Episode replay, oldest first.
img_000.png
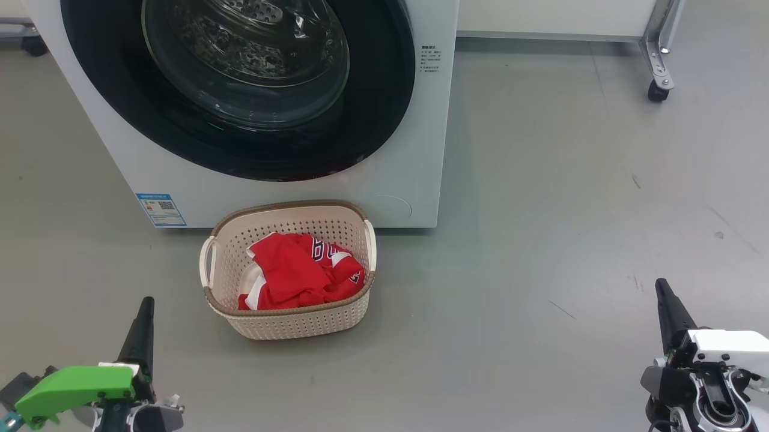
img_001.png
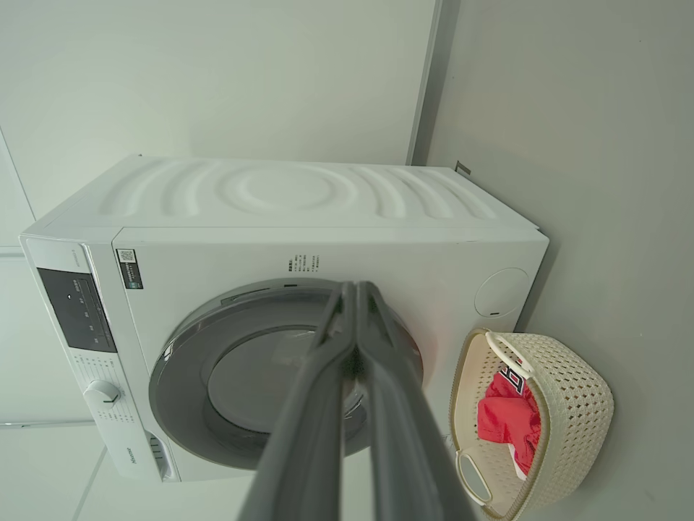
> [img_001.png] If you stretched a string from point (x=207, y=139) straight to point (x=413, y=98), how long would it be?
Best guess: 54.2 centimetres.
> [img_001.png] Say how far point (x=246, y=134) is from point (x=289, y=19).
It's about 27.7 centimetres.
